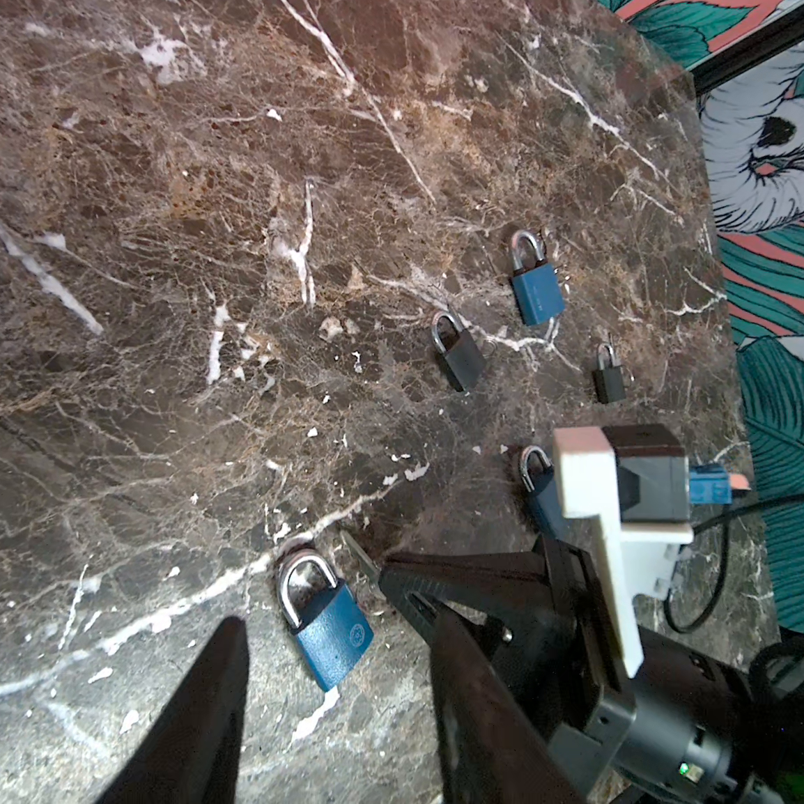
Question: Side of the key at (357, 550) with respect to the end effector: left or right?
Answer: right

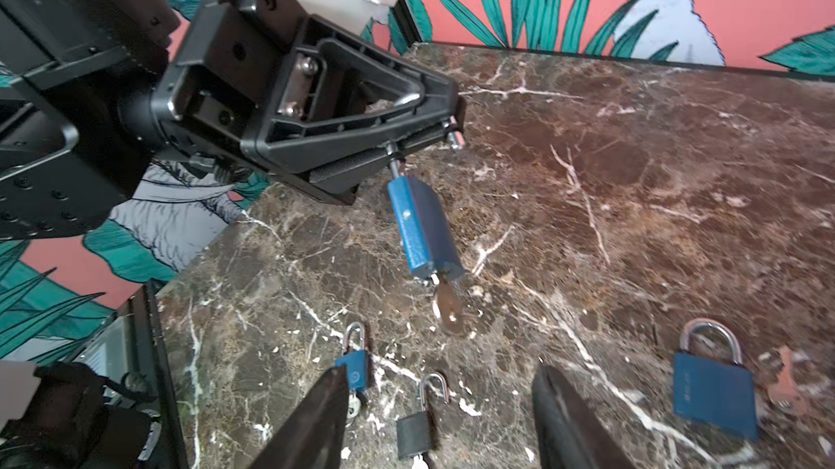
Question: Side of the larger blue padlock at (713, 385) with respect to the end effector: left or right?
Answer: right

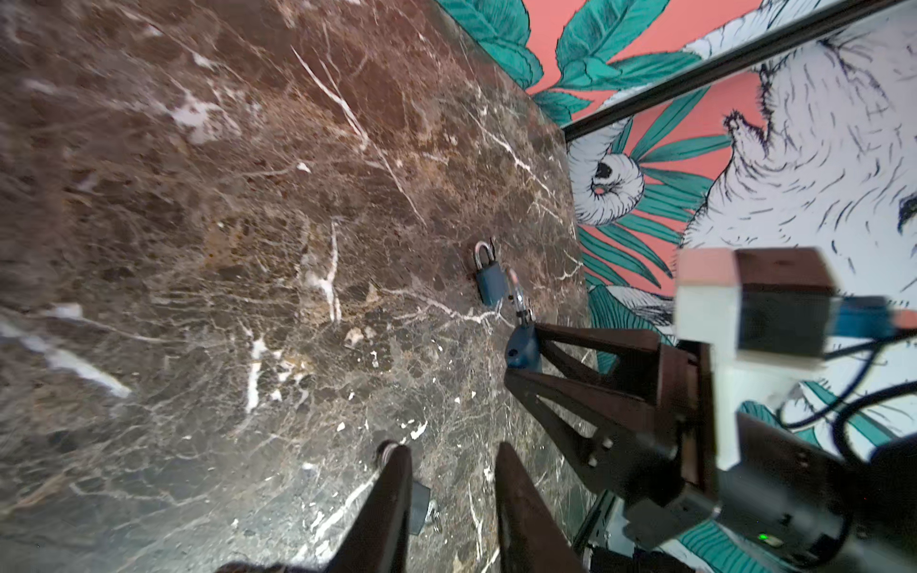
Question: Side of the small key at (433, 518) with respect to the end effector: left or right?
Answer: left

